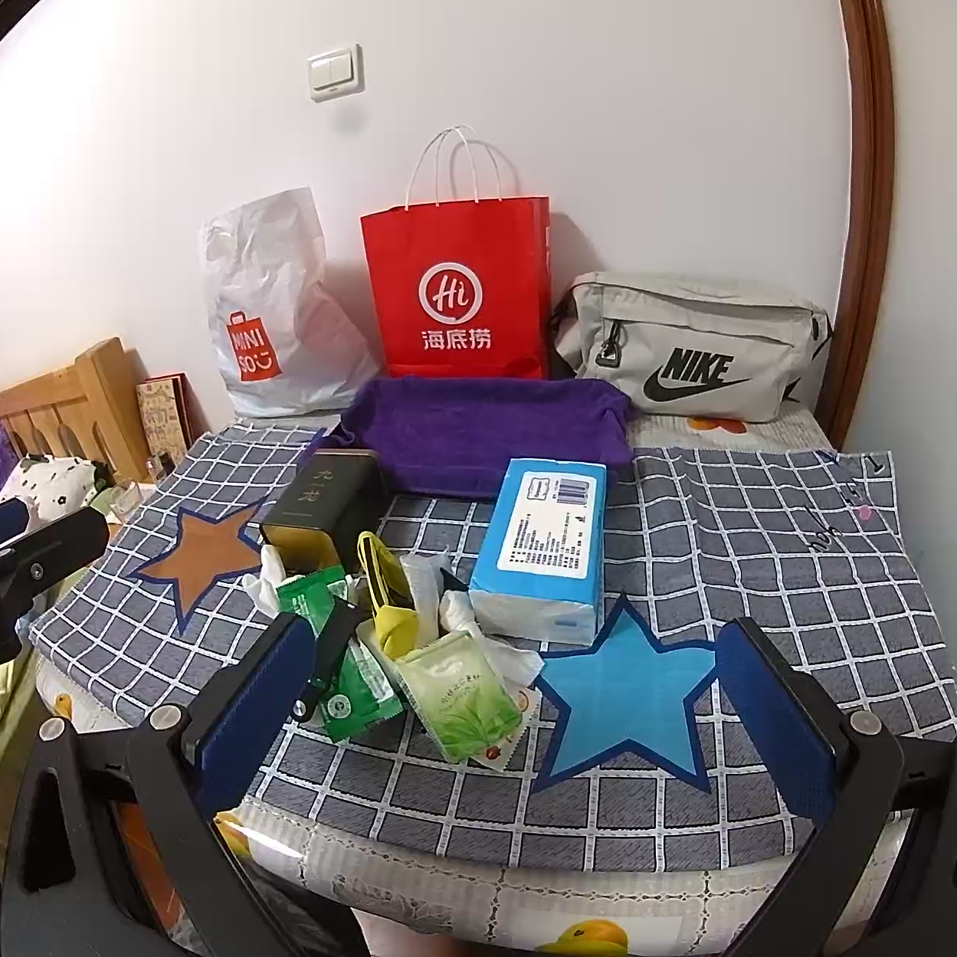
open gripper how much for the blue tissue pack at pixel (545, 544)?
(1) 9 centimeters (2) 16 centimeters
=> (1)
Of the two, the light green tissue pack at pixel (465, 693) and the blue tissue pack at pixel (545, 544), which one is farther back?
(1) the light green tissue pack (2) the blue tissue pack
=> (2)
How far off is the blue star at pixel (626, 697) from whoever took this picture?
(1) 48 centimeters (2) 30 centimeters (3) 78 centimeters
=> (2)
